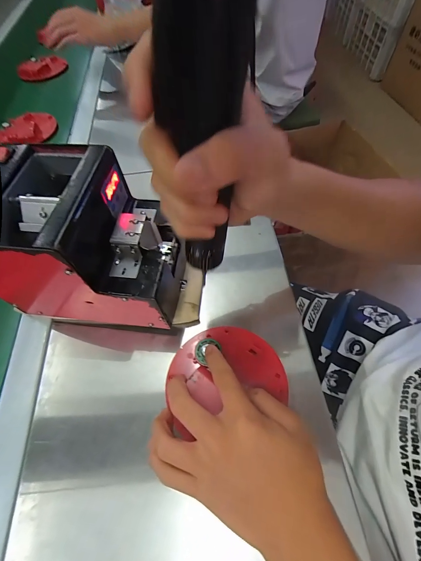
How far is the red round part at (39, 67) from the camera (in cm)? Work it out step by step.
Edge pixels: (17, 72), (68, 65)
True size ≈ 13.3 cm
Size in the image = √((68 - 17)² + (72 - 65)²) = 51 px
Focal length ≈ 270 px
Distance from the camera = focal length × true size / size in the image = 270 × 13.3 / 51 = 70.4 cm
